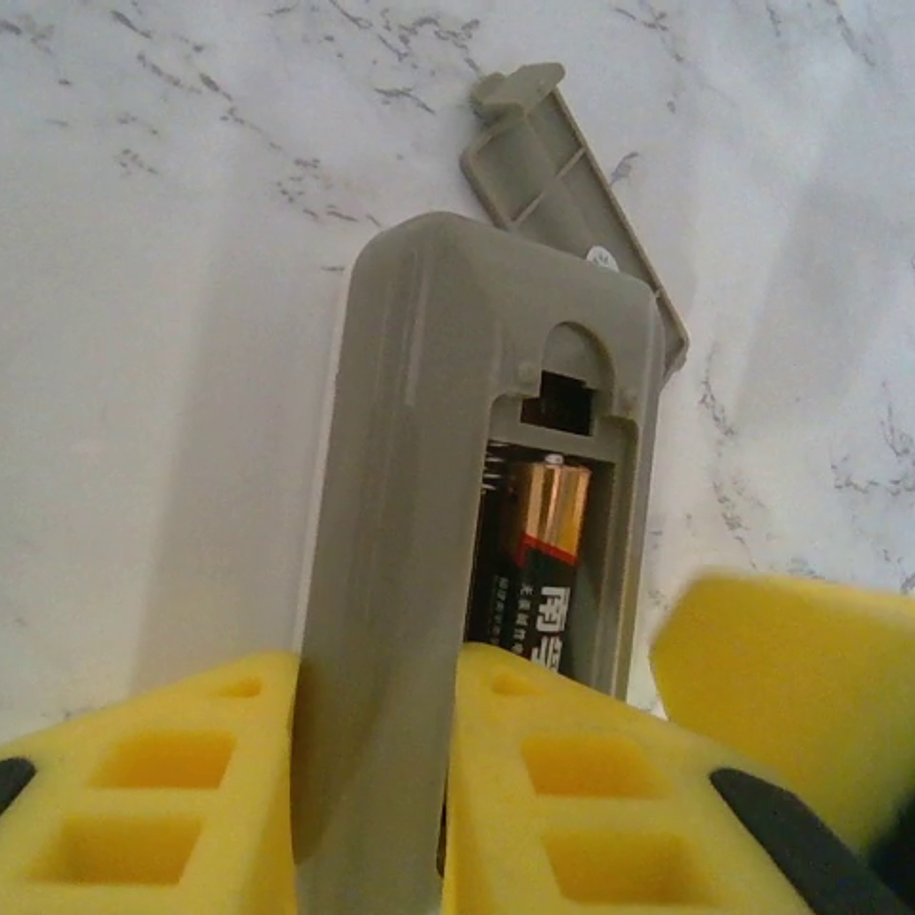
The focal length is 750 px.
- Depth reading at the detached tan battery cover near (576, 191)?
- About 122 mm.
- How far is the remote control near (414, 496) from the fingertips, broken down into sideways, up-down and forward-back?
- Right 5 mm, up 27 mm, forward 4 mm.
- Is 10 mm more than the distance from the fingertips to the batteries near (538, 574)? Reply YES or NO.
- NO.
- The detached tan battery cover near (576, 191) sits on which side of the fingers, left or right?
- Right.
